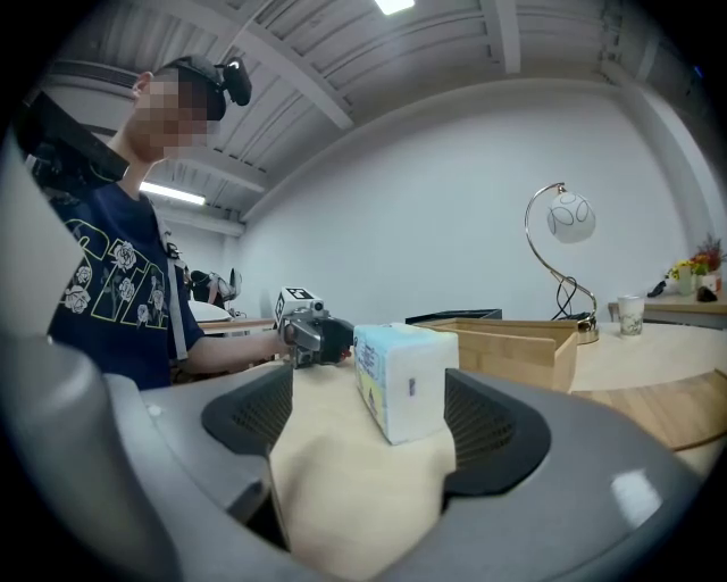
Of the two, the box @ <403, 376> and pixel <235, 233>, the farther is pixel <235, 233>.
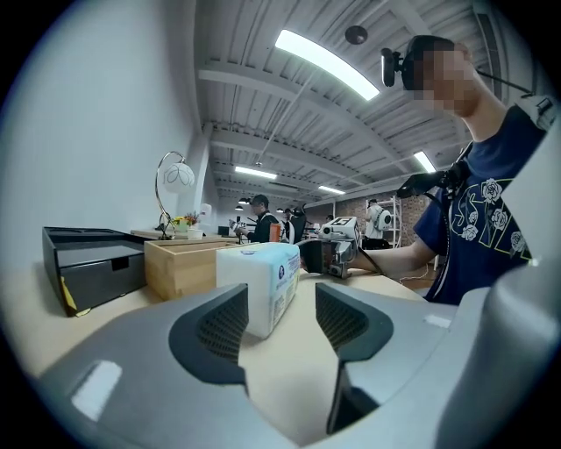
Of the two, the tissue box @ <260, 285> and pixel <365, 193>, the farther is pixel <365, 193>.
